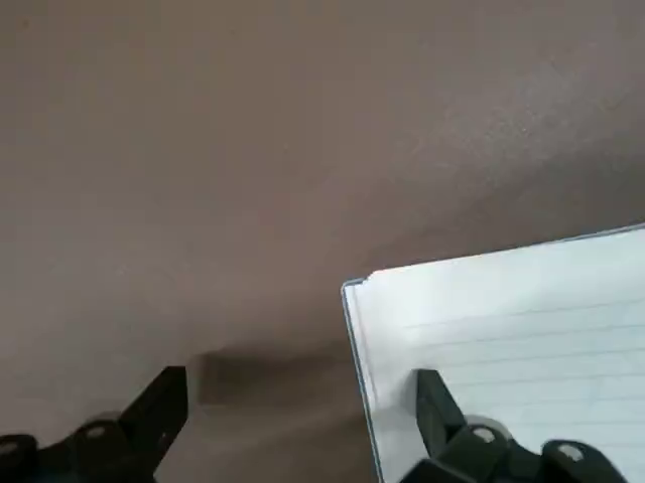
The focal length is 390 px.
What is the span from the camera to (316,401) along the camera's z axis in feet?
0.508

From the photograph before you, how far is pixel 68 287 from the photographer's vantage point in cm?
16.3

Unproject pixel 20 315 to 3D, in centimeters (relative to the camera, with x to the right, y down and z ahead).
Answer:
(-12.9, 2.9, 16.5)

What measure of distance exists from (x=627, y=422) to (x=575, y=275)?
55mm

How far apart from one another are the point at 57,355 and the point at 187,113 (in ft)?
0.379

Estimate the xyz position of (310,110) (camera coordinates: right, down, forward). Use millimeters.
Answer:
(-5, -54, 153)

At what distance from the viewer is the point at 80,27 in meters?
0.162

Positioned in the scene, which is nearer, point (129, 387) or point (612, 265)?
point (612, 265)

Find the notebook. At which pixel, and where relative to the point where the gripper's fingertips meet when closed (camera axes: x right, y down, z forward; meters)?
(503,332), offset (0.073, -0.020, -0.016)

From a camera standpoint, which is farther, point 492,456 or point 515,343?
point 515,343

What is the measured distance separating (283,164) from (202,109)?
4.1 cm

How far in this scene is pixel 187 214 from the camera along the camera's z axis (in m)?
0.159

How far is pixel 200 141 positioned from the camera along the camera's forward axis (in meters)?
0.158

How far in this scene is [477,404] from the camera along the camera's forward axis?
5.63 inches

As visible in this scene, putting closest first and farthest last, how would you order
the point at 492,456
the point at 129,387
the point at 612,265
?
the point at 492,456
the point at 612,265
the point at 129,387

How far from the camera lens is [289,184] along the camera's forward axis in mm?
154

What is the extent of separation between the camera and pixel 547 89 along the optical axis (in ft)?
0.474

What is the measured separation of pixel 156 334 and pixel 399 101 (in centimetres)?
13.5
